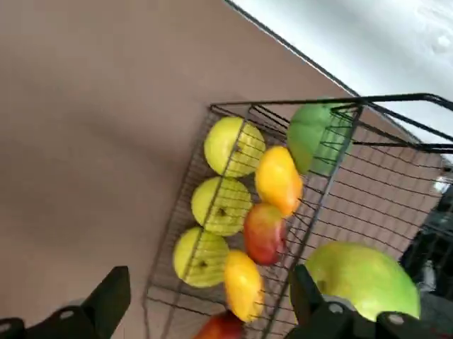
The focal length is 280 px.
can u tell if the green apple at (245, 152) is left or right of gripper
right
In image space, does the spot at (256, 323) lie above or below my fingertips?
below
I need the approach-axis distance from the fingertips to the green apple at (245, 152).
32.9 centimeters
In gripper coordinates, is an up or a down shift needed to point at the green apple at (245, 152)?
up
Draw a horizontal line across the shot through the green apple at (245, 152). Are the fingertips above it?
no
